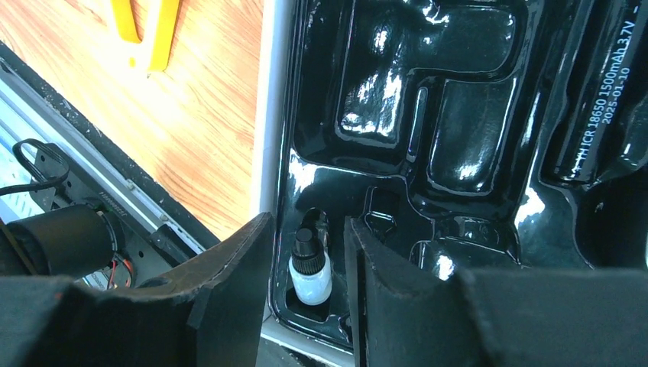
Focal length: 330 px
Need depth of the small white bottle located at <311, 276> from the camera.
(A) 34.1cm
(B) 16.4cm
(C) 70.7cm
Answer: (B) 16.4cm
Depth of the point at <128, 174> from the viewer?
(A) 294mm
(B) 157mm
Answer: (A) 294mm
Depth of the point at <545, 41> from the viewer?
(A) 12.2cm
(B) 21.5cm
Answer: (A) 12.2cm
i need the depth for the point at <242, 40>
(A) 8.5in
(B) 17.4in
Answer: (A) 8.5in
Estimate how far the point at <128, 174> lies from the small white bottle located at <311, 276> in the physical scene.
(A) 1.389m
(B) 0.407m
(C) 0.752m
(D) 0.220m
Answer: (D) 0.220m
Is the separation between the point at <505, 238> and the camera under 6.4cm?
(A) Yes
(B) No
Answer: (B) No
